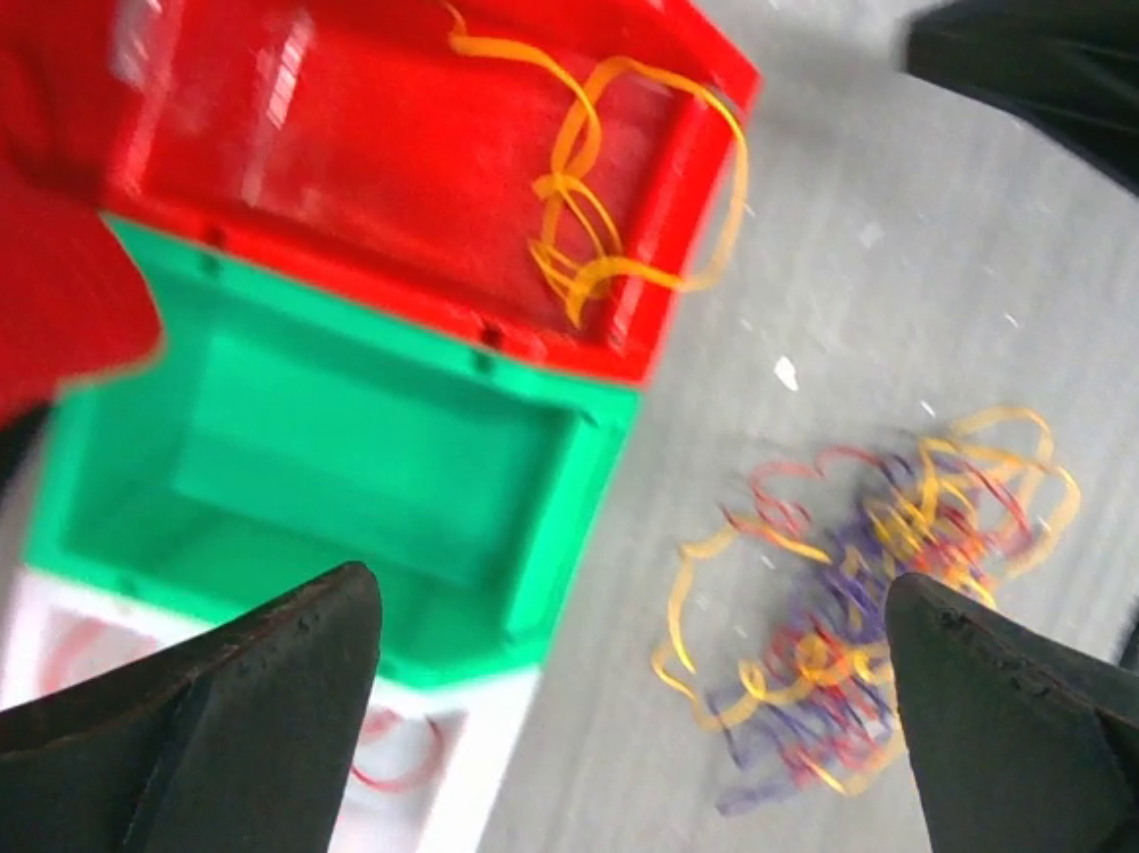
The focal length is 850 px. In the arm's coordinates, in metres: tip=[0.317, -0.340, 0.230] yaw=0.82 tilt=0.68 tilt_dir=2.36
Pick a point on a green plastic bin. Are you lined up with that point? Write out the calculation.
Green plastic bin: pixel (322, 436)
Going straight down, the gripper lands at: (622, 432)
Error right in the image ≈ -0.124 m
Error up in the image ≈ -0.006 m
Image right, in the arm's axes = (cos(yaw), sin(yaw)) = (cos(0.82), sin(0.82)) = (0.682, 0.731)
Image up, in the arm's axes = (-sin(yaw), cos(yaw)) = (-0.731, 0.682)
Move = error right * image right + error up * image up = -0.124 * (0.682, 0.731) + (-0.006) * (-0.731, 0.682) = (-0.080, -0.095) m
New position = tip + move = (0.317, -0.340) + (-0.080, -0.095) = (0.237, -0.435) m
Distance to move = sqrt((-0.080)^2 + (-0.095)^2) = 0.124 m
Lined up (within 0.02 m)? 0.124 >= 0.02, so no
